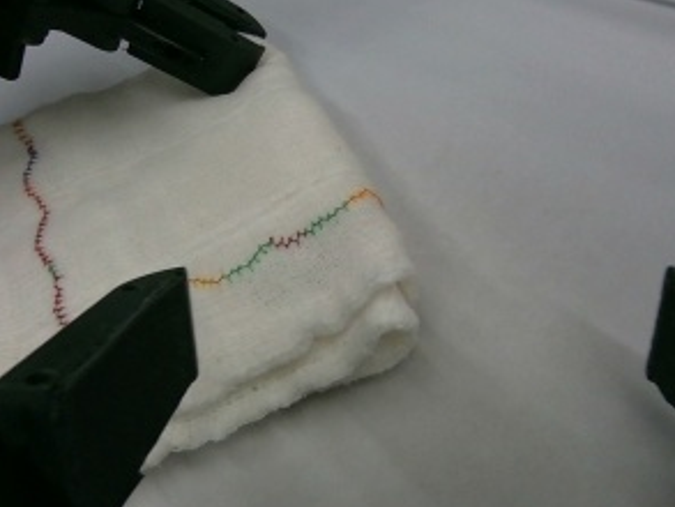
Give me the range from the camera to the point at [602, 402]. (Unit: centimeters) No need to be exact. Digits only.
10
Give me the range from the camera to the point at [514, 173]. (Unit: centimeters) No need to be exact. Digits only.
14
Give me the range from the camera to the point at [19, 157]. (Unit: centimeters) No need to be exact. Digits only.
19
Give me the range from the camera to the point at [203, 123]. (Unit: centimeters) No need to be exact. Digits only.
17
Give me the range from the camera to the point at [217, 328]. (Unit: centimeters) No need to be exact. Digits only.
13
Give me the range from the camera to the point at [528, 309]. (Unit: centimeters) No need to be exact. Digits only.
12
